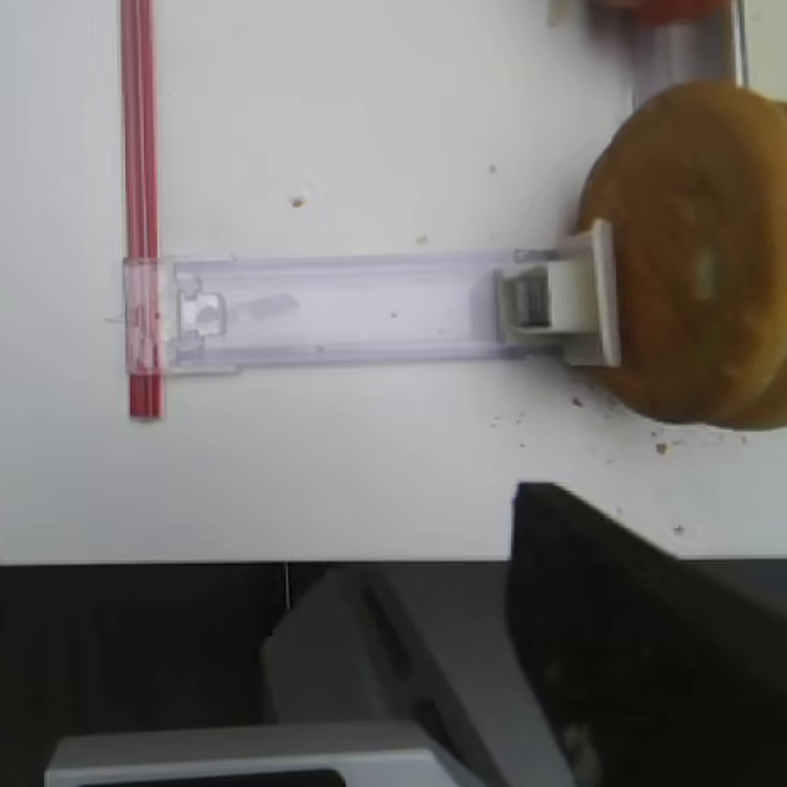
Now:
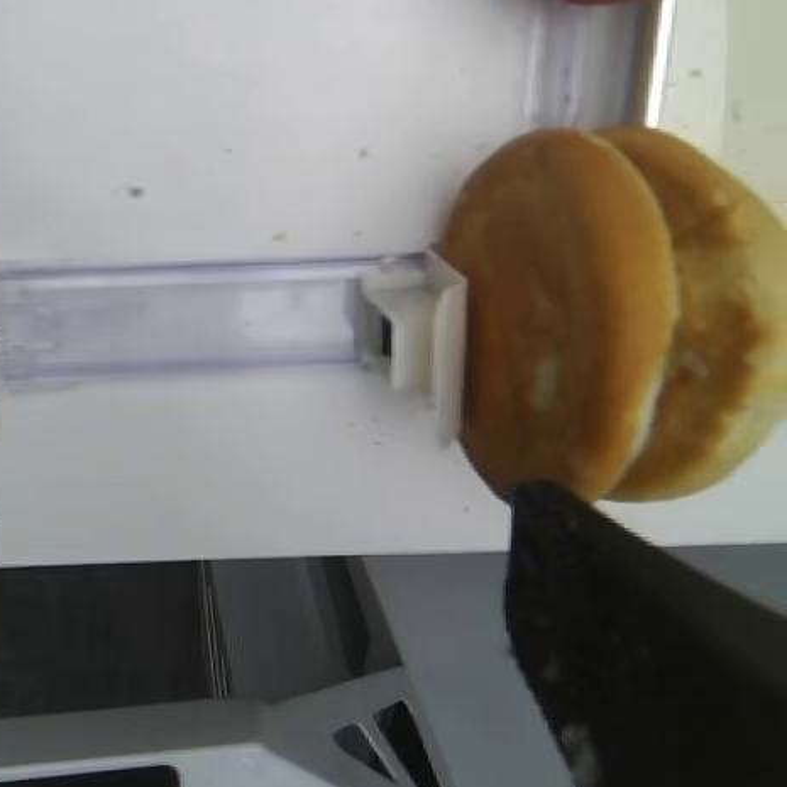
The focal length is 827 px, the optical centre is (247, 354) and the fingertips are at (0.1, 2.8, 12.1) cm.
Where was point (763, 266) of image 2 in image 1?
out of view
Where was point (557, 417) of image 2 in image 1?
[723, 296]
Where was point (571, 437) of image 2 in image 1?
[743, 303]
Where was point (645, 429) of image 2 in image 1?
out of view
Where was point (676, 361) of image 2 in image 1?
out of view
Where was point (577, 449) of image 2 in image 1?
[750, 309]
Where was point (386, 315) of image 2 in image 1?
[540, 266]
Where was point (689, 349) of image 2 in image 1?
out of view
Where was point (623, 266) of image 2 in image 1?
[762, 138]
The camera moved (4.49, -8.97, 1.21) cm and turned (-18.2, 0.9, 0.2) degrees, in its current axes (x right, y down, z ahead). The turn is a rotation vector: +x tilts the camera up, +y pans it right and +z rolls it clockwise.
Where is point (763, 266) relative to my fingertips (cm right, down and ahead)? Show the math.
Same point in image 1: out of view, so can't triangulate
Estimated depth: about 16.4 cm
Right of the camera = (x - centre x) * depth / focal length = (763 - 247) * 16.4 / 827 = 10.2 cm
Down from the camera = (y - centre y) * depth / focal length = (266 - 354) * 16.4 / 827 = -1.7 cm
From the fingertips = (right, down, depth) - fingertips = (10.2, -1.7, 16.4) - (0.1, 2.8, 12.1) = (10.1, -4.5, 4.3) cm
Between the fingers? no
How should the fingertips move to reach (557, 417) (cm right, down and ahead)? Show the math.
Same point in image 1: (723, 296)
Lens distortion: small
With the camera's turn undone = (723, 296) rotated by (18.2, -0.9, -0.2) degrees = (741, 16)
Parallax in y = 16 - 417 = -401 px
Pixels from centre = 16 - 354 = -338 px
Depth = (focal length * move down - pixels from centre * move ahead) / parallax = (827 * (-8.97) - (-338) * 1.21) / (-401) = (-7418.19 - (-408.98)) / (-401) = -7009.21 / (-401) = 17.5 cm
Right of the camera = (x - centre x) * depth / focal length = (557 - 247) * 17.5 / 827 = 6.6 cm
Down from the camera = (y - centre y) * depth / focal length = (417 - 354) * 17.5 / 827 = 1.3 cm
From the fingertips = (right, down, depth) - fingertips = (6.6, 1.3, 17.5) - (0.1, 2.8, 12.1) = (6.5, -1.5, 5.4) cm
Between the fingers? no
